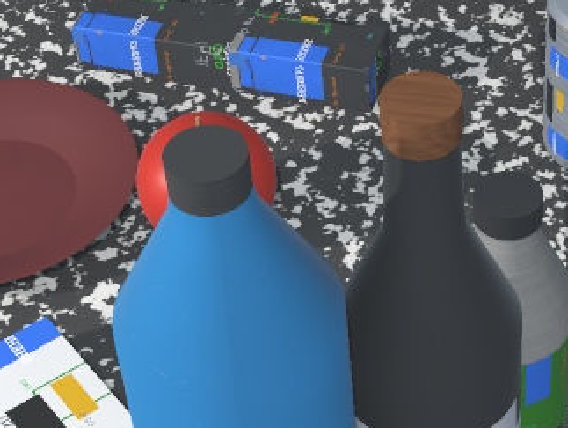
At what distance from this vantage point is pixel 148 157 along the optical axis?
0.966m

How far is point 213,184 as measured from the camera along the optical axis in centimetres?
58.0

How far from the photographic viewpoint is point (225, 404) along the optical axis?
2.013ft

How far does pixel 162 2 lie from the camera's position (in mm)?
1117

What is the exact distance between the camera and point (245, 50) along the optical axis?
1.075 m

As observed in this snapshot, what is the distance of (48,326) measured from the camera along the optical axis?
94.0cm
